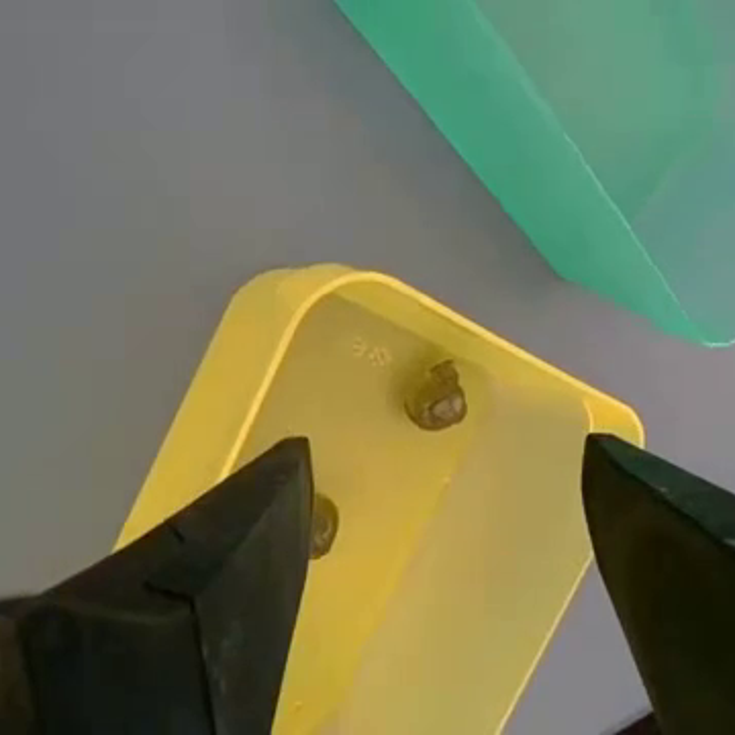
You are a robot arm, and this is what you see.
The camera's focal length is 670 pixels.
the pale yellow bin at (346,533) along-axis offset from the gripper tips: 4 inches
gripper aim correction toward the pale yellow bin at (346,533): 1 inch to the left, 3 inches down
